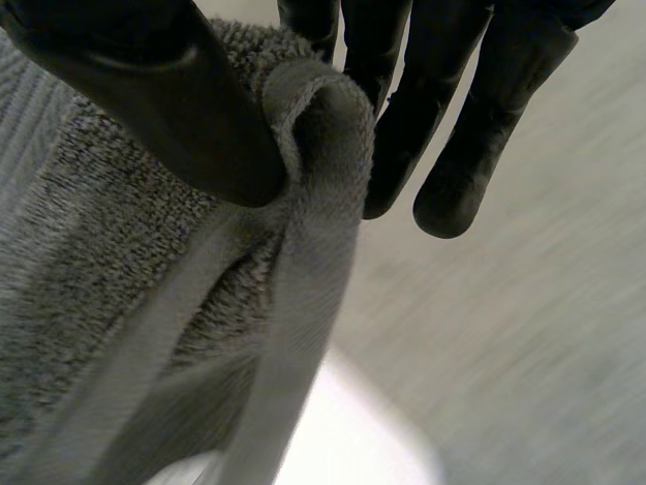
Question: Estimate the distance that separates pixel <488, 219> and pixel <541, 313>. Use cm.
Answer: About 15.2 cm.

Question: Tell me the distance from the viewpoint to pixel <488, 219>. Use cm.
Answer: About 57.8 cm.

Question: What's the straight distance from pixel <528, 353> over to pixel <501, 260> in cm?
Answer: About 14.0 cm.

